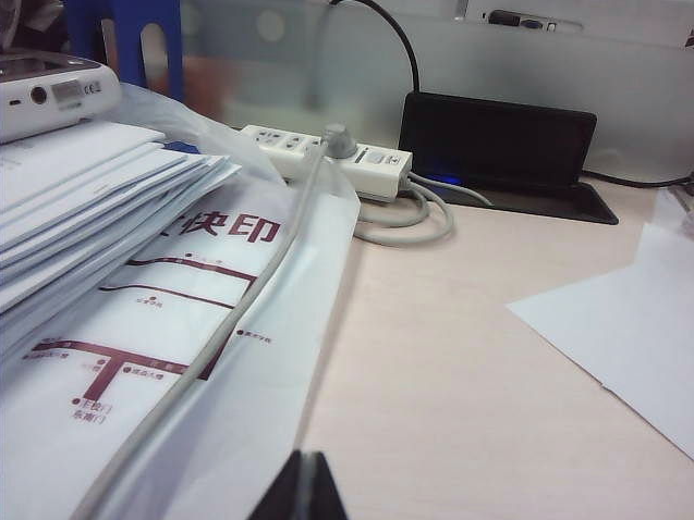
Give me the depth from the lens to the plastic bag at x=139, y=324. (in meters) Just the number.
0.300

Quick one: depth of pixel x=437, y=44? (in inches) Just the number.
23.5

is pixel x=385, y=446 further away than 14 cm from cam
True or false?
True.

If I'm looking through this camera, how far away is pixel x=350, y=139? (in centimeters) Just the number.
51.9

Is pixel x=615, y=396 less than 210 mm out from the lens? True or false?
False.

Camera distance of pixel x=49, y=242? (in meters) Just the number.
0.290

